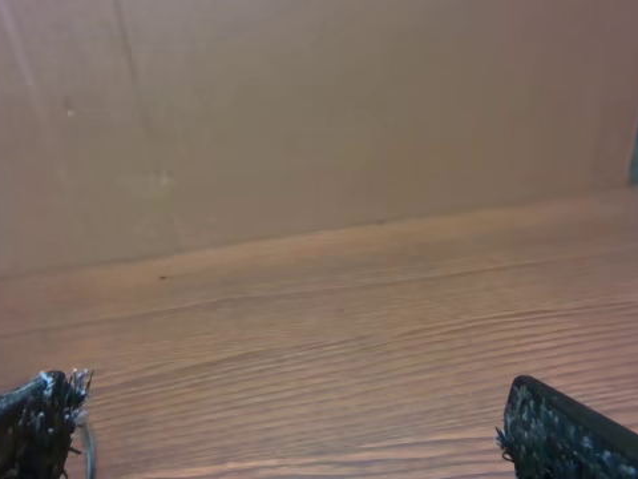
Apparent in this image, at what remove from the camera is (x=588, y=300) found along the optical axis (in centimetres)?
41.7

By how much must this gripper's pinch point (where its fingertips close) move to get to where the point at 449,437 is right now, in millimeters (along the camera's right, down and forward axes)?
(94, 101, 205)

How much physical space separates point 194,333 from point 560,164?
0.55m

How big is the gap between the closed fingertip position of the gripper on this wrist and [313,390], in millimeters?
274

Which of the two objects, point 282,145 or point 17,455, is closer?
point 17,455

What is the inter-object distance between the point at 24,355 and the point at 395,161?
0.51 meters

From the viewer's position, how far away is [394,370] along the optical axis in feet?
1.19

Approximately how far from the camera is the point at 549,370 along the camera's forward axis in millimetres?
344

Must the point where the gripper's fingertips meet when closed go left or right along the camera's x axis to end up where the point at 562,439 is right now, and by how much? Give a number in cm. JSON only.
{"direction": "right", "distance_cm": 4.7}

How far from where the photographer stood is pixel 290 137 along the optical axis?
0.58m

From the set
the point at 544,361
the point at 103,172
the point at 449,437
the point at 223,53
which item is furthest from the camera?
the point at 103,172

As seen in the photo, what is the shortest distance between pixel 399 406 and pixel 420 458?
0.05 m

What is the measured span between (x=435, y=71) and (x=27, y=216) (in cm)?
60.2

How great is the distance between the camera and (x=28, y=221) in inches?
23.72

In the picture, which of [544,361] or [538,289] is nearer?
[544,361]

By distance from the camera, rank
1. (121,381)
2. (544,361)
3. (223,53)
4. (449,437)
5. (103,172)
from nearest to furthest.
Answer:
(449,437)
(544,361)
(121,381)
(223,53)
(103,172)

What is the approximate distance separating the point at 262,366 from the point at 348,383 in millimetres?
82

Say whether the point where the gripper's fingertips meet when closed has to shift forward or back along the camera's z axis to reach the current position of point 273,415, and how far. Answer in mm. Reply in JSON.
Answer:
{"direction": "forward", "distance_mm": 240}

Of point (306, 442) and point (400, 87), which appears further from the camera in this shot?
point (400, 87)

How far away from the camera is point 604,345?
36.3 cm

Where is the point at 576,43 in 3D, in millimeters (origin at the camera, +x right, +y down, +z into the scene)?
(329, -251, 563)

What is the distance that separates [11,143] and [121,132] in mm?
151

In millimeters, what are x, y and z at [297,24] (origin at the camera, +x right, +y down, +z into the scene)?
(-28, -266, 530)

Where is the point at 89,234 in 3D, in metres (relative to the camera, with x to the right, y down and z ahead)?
(-0.338, -0.007, 0.618)

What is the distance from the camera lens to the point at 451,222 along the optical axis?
60.9cm

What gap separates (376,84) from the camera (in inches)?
22.28

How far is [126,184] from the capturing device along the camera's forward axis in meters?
0.59
